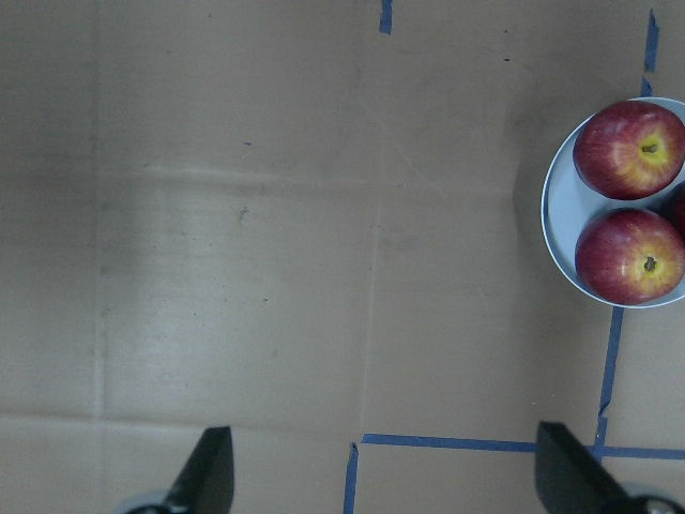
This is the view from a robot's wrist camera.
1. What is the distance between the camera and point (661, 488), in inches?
approx. 19.2 in
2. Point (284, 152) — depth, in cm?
approx. 44.2 cm
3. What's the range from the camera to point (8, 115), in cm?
approx. 43.5 cm
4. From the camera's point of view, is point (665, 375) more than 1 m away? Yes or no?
no
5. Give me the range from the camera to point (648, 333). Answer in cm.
approx. 46.7 cm
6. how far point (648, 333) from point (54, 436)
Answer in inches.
approx. 22.6 in
